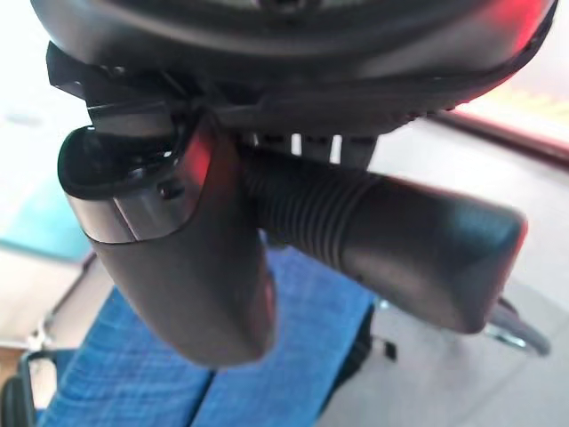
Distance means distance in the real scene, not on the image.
distance the point at x=247, y=318 and the point at x=215, y=140
About 5.2 cm, straight-line.
Depth reading at the point at x=161, y=215?
Depth: 5.5 cm.
Compare the point at x=215, y=140 with the point at x=299, y=158: which one is closer to the camera?
Pretty sure it's the point at x=215, y=140.
Would you say the point at x=247, y=318 sits under 10 cm away from the camera? Yes or no?
yes
please estimate depth for the point at x=181, y=294
About 6.7 cm.
how far the point at x=220, y=310 from the point at x=299, y=158
Around 5.0 cm.
Can you measure the point at x=181, y=294 to the point at x=161, y=215?
My estimate is 2.3 cm.
camera to the point at x=220, y=310 distance pls
It's roughly 7.3 cm from the lens.
